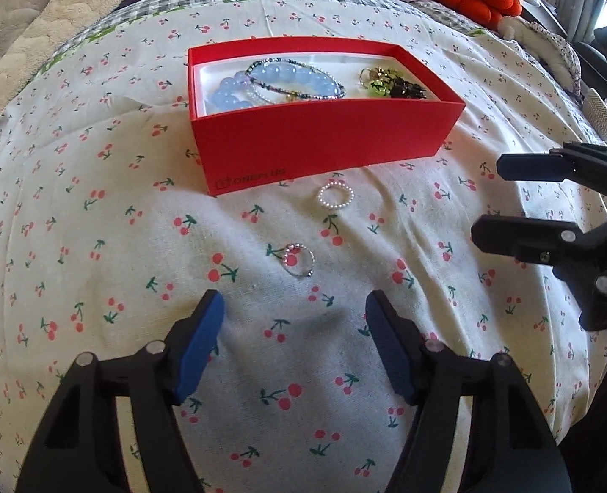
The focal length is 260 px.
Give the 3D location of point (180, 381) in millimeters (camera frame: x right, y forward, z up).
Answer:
(-35, 63, -41)

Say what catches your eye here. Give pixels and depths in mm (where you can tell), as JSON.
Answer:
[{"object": "silver ring", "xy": [299, 260]}, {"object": "red box", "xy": [325, 141], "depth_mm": 136}, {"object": "cherry-print sheet", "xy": [92, 259], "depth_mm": 113}, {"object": "pearl ring", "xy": [335, 196]}, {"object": "blue bead bracelet", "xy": [236, 89]}]

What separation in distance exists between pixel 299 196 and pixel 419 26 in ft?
1.400

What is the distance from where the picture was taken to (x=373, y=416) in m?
0.104

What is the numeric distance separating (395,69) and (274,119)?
141mm

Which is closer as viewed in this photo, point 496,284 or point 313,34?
point 496,284

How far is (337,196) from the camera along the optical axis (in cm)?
15.3

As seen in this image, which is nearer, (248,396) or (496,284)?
(248,396)

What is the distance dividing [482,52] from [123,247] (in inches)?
24.66

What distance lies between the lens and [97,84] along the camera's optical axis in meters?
0.161

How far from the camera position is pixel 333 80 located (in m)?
0.148

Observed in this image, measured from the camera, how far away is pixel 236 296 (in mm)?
120

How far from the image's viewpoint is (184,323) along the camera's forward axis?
85 mm

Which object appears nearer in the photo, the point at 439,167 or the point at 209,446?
the point at 209,446

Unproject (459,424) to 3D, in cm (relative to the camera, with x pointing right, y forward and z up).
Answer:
(8.7, 10.0, -10.0)

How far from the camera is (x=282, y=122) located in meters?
0.115

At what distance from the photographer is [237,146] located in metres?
0.119

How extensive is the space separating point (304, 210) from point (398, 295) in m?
0.071
